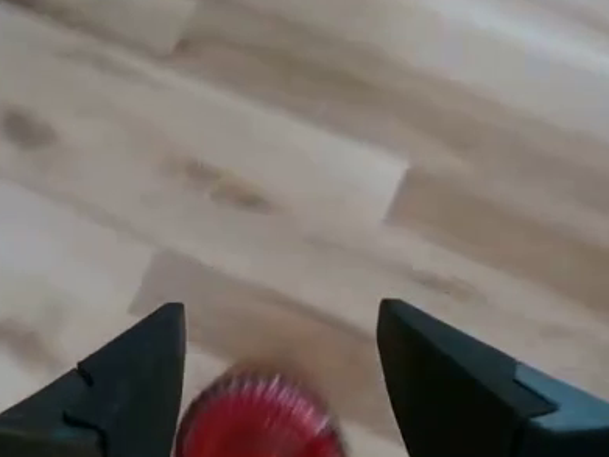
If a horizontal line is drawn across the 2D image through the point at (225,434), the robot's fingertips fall above it.
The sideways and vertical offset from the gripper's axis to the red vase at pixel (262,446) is 0.2 centimeters to the left and 6.3 centimeters down.
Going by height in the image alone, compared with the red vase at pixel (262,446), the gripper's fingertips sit higher.
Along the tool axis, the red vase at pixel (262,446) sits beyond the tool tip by 3.1 centimeters.
